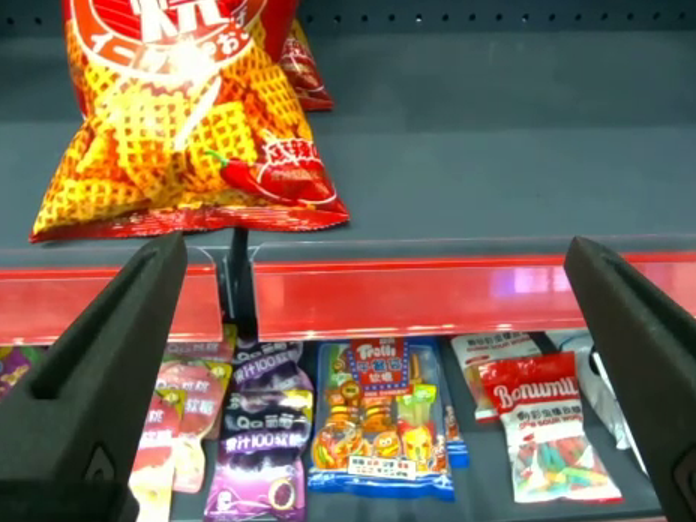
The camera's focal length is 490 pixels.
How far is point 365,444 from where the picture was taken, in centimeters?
About 48.3 cm.
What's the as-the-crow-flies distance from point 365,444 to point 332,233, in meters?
I'd say 0.325 m.
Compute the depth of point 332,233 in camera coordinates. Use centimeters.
Estimated at 22.3 cm.
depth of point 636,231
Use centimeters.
Somewhere near 22.6 cm.
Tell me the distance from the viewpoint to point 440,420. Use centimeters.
I'd say 50.5 cm.
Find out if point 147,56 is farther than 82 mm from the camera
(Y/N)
Y
